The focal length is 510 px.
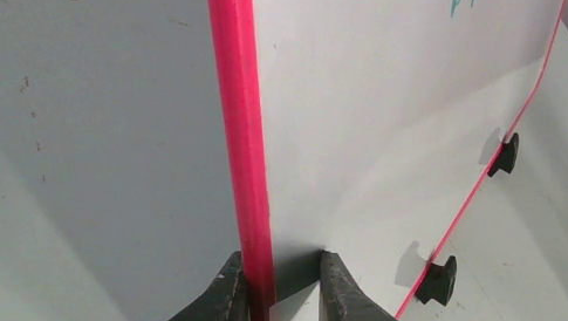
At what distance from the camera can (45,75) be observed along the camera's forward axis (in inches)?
9.34

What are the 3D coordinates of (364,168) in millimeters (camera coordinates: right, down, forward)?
(25, 3, 155)

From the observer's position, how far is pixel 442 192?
0.863ft

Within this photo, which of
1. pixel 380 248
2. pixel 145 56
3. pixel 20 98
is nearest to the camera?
pixel 380 248

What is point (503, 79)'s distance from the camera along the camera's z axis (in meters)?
0.30

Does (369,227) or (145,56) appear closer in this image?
(369,227)

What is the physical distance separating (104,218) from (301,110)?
0.15 meters

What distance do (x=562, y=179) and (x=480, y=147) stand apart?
22.4cm

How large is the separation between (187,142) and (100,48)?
6.3 cm

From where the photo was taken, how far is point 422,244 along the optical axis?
26.3 cm

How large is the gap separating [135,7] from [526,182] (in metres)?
0.35

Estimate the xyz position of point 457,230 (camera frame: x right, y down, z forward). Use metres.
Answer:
(0.125, 0.050, 0.358)

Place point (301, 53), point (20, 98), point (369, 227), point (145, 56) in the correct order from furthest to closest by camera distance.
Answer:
point (145, 56), point (20, 98), point (369, 227), point (301, 53)

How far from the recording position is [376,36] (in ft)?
0.43

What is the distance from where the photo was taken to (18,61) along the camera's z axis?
233mm

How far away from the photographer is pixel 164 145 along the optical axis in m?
0.26

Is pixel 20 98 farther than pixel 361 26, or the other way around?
pixel 20 98

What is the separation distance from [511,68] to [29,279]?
0.949 ft

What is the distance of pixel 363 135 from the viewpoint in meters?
0.14

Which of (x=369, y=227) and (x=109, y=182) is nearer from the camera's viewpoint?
(x=369, y=227)

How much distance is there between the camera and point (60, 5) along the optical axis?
25.7 centimetres

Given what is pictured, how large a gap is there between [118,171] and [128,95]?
0.04 metres

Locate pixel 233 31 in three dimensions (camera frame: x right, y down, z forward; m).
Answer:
(-0.008, -0.021, 0.085)
